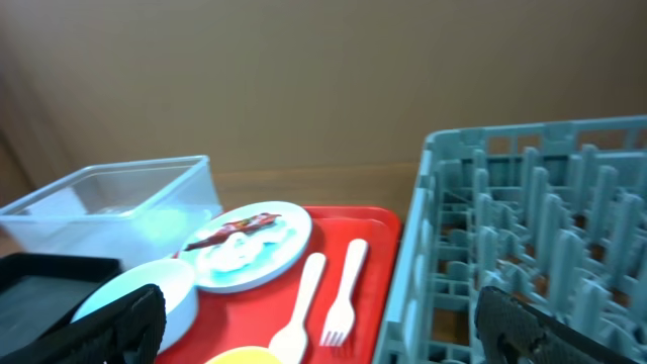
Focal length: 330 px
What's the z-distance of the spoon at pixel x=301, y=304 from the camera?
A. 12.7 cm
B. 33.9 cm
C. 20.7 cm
B

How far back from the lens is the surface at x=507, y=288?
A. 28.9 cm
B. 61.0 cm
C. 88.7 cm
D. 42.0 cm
A

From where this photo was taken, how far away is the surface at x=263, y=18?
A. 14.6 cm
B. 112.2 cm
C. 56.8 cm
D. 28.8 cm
C

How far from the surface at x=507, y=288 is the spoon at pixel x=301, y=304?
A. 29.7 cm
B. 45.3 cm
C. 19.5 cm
C

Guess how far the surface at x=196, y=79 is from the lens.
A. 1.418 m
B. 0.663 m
B

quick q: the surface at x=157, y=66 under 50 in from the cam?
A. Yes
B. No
A

